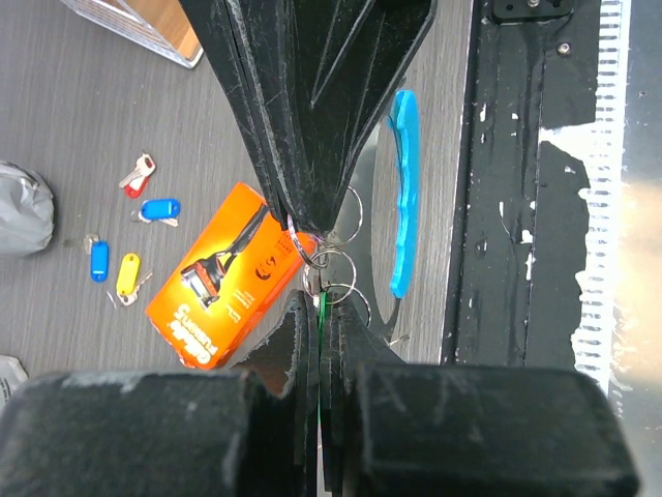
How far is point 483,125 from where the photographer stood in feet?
1.265

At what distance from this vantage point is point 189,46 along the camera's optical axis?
1.492 ft

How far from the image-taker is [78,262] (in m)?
0.483

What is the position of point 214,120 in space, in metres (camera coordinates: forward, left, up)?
(0.454, 0.132, 0.146)

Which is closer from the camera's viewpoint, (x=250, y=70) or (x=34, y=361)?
(x=250, y=70)

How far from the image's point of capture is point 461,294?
0.380 m

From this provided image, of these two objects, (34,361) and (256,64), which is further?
(34,361)

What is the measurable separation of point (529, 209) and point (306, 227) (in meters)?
0.315

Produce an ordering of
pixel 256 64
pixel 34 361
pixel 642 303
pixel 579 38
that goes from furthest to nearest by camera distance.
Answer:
pixel 34 361, pixel 579 38, pixel 642 303, pixel 256 64

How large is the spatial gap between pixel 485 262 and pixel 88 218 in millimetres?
451

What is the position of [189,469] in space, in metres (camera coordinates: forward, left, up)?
(0.030, 0.010, -0.016)

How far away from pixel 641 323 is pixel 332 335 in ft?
1.175

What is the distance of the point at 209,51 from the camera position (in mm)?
106

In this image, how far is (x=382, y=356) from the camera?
0.087 m

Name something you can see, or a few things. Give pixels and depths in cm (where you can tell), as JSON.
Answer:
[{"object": "light-blue crescent keyring", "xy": [405, 197]}, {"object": "orange razor box", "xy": [222, 280], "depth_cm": 41.3}]

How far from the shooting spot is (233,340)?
1.329ft

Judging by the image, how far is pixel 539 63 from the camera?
37.6 cm

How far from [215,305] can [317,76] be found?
1.128 ft
